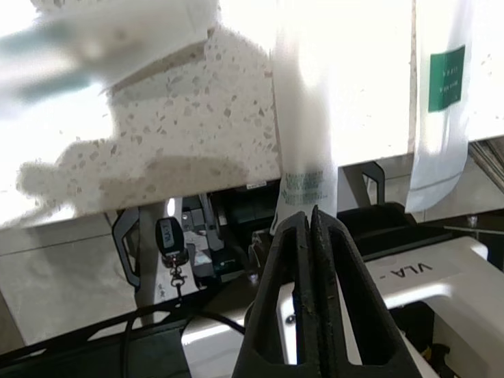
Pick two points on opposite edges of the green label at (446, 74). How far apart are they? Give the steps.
True size ≈ 2.8 cm
Endpoints: (445, 109), (447, 51)
Size in the image = √((447 − 445)² + (109 − 51)²) = 58 px
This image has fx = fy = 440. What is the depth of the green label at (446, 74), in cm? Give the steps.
Depth = focal length × true size / size in the image = 440 × 2.8 / 58 = 21.2 cm
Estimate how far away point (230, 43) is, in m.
0.202
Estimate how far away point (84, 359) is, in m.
0.341
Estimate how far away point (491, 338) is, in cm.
31.4
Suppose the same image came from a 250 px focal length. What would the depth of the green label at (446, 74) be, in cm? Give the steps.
Depth = focal length × true size / size in the image = 250 × 2.8 / 58 = 12.1 cm
